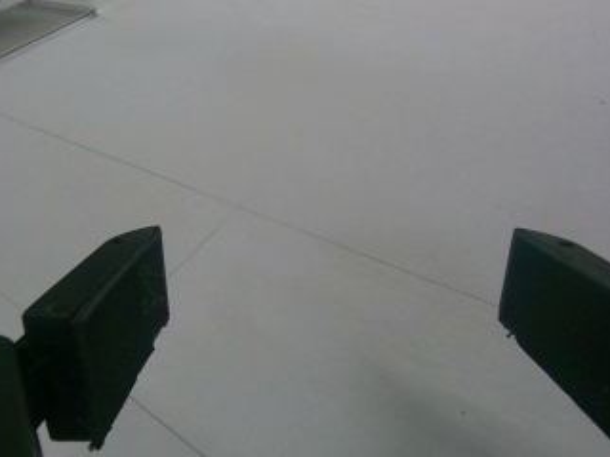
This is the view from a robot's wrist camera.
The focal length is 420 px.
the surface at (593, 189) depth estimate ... 19cm
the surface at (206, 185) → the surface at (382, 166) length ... 9cm
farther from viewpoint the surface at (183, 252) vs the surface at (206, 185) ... the surface at (206, 185)
